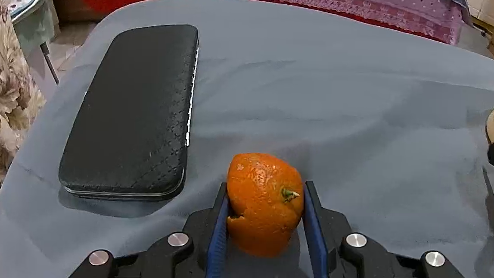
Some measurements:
Query: Teleop here, how wide is the orange peel so I can set the jaws (cm)?
Result: 2.9
Query: As seen in the photo, which lies farther from the camera: the grey-blue tablecloth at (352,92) or the orange peel?
Result: grey-blue tablecloth
Query: Camera-to-black quilted case range (cm)?
Result: 14.9
Query: If you stretched a string from the black quilted case at (133,114) straight to the grey-blue tablecloth, how long would it be (cm)?
Result: 15.2
